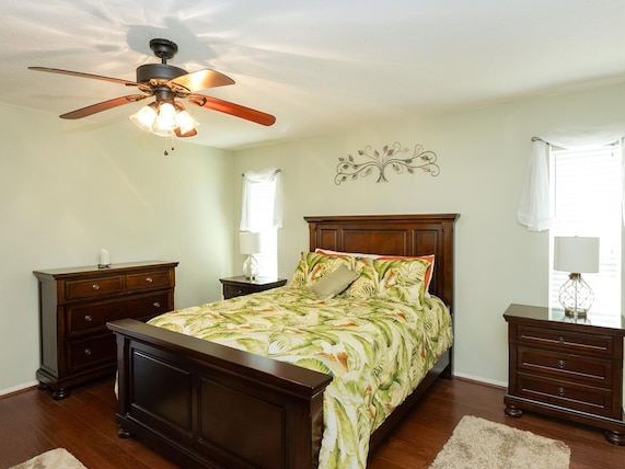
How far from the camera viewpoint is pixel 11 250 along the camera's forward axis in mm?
3359

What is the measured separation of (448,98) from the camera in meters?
3.16

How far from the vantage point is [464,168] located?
11.5ft

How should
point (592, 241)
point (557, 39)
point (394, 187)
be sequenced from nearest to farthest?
1. point (557, 39)
2. point (592, 241)
3. point (394, 187)

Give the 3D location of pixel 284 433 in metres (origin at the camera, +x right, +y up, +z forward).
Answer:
(-0.13, -0.92, 1.75)

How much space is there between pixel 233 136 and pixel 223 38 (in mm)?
2414

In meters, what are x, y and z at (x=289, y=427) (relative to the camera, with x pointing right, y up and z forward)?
(-0.10, -0.88, 1.73)

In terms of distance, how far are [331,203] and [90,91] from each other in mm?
2546

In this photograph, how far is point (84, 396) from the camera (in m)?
3.23

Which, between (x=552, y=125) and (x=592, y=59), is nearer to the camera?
(x=592, y=59)

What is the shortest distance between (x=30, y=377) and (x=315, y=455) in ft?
10.2

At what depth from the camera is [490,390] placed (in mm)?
3271

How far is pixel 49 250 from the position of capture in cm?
359

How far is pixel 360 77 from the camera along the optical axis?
8.92ft

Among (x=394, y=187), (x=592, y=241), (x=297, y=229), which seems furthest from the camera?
(x=297, y=229)

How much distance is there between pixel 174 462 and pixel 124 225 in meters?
2.69

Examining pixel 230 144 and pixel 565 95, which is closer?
pixel 565 95

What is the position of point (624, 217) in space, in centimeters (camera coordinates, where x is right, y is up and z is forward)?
(233, 13, 276)

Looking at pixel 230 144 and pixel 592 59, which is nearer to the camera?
pixel 592 59

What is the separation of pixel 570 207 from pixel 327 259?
7.10ft

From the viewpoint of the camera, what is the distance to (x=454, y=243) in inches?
140

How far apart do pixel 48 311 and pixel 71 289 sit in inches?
12.4

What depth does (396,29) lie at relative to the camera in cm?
204
